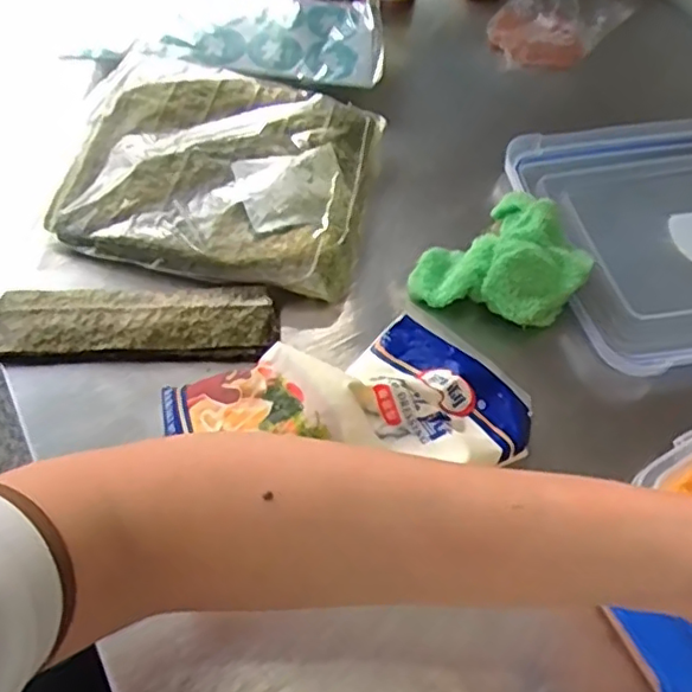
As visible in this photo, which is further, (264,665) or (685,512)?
(264,665)

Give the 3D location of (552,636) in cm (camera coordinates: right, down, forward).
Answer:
(11.9, 16.7, 39.4)

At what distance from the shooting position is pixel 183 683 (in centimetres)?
36.6

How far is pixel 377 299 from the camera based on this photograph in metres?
0.522

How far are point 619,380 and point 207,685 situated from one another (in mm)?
351

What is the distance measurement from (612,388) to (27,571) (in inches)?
16.55

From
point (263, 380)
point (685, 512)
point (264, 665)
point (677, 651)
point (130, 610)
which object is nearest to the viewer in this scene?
point (685, 512)

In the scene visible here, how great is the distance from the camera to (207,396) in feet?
1.369

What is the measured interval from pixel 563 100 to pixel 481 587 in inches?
28.27

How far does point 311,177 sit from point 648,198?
0.300 metres

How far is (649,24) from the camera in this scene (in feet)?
2.621

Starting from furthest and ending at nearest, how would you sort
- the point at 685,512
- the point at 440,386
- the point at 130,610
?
the point at 440,386 → the point at 130,610 → the point at 685,512

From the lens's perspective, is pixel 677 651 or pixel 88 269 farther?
pixel 88 269

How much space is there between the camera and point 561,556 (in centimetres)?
24.3

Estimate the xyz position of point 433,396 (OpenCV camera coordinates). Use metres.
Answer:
(0.057, 0.033, 0.446)

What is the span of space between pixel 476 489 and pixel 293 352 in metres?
0.200

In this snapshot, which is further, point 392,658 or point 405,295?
point 405,295

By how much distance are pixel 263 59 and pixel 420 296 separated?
0.282 metres

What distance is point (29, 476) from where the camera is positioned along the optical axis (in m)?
0.253

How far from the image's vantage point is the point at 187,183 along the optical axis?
548mm

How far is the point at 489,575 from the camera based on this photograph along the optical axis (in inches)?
9.91

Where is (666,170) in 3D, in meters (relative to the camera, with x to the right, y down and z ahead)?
(0.291, -0.159, 0.621)

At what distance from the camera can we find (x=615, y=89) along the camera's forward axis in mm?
836
